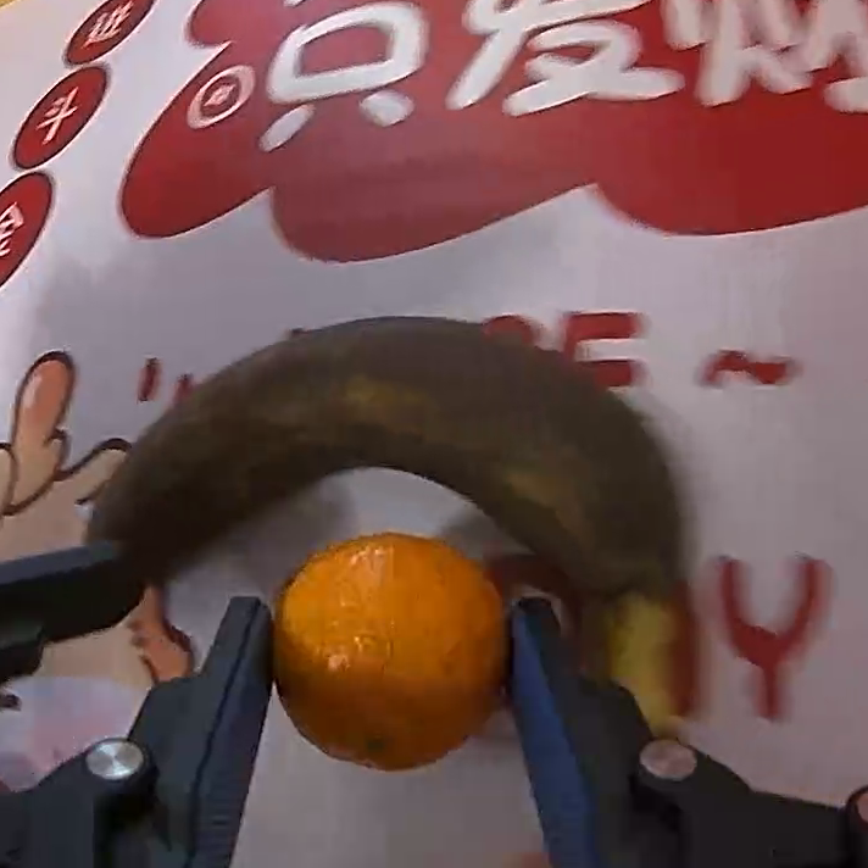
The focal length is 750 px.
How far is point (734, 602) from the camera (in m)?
0.13
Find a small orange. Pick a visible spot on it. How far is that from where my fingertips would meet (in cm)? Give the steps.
Where the fingertips would meet: pixel (394, 629), depth ≈ 12.9 cm
Small orange: pixel (388, 627), depth ≈ 10.4 cm
Forward = object depth − fingertip depth = 10.4 − 12.9 = -2.5 cm
Right of the fingertips ≈ -0.1 cm
Down from the fingertips ≈ -0.7 cm
Total distance = √(forward² + right² + down²) = √((-2.5)² + (-0.1)² + (-0.7)²) = 2.6 cm
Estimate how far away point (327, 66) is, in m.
0.24
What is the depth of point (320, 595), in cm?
11.0
